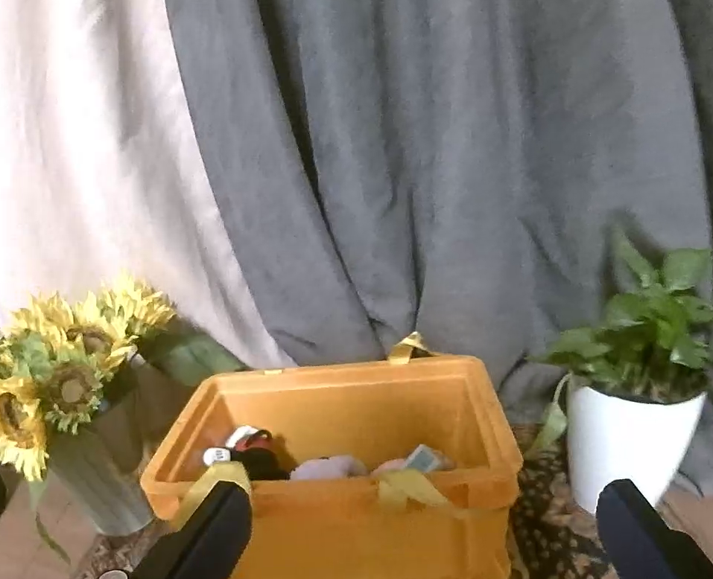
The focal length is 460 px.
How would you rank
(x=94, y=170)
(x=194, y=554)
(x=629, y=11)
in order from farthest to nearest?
1. (x=94, y=170)
2. (x=629, y=11)
3. (x=194, y=554)

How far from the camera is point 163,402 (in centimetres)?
50.4

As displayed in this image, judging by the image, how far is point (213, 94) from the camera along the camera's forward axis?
1.460ft

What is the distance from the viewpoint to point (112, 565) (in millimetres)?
383

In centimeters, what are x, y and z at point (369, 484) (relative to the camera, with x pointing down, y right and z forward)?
(13.0, 0.7, 28.8)

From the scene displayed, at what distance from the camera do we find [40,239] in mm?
480

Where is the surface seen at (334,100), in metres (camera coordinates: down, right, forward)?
(-0.181, -0.025, 0.415)

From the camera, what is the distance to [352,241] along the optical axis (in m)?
0.47

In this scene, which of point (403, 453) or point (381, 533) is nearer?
point (381, 533)

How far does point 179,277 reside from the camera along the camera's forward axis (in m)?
0.50

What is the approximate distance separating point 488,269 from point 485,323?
0.06 m

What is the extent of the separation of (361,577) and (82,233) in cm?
50.3

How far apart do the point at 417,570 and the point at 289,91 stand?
0.47 metres

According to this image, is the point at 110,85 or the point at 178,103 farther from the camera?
the point at 178,103

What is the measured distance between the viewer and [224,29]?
394mm

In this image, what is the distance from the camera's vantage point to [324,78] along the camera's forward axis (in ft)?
1.35

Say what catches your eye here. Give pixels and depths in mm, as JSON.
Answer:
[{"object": "orange plastic crate", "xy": [372, 535], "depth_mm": 314}, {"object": "white pot", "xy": [632, 423], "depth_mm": 322}]

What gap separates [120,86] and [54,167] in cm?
13.5
